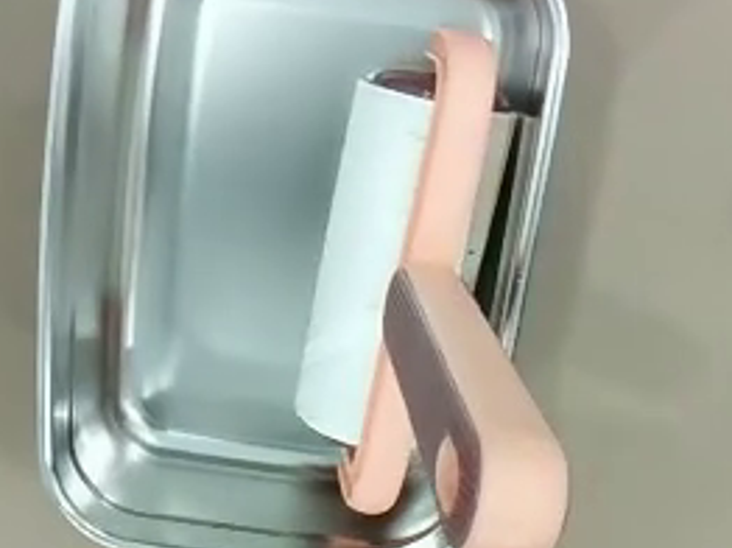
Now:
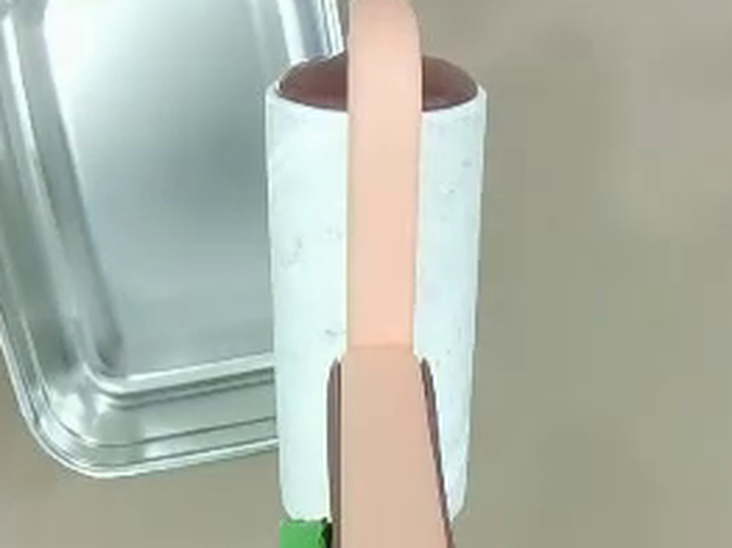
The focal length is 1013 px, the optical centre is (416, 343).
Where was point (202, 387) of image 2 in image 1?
[249, 467]
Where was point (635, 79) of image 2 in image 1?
out of view
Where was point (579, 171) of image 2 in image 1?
out of view
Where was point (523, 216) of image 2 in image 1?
[657, 390]
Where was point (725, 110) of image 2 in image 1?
out of view
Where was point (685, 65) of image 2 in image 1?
out of view
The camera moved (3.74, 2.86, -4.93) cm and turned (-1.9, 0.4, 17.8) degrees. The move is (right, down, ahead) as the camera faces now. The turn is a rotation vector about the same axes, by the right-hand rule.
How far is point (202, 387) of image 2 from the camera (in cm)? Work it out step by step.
In image 1: (249, 467)
Lens distortion: small
Corrected for the turn = (249, 467) rotated by (1.9, -0.4, -17.8) degrees = (283, 480)
Disparity in y = 480 − 387 = 93 px
Pixels from centre = 480 − 343 = 137 px
Depth = (focal length × move down − pixels from centre × move ahead) / disparity = (1013 × 2.86 − 137 × (-4.93)) / 93 = (2897.18 − (-675.41)) / 93 = 3572.59 / 93 = 38.4 cm
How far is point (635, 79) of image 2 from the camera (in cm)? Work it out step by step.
In image 1: out of view, so can't triangulate
Depth ≈ 37.3 cm
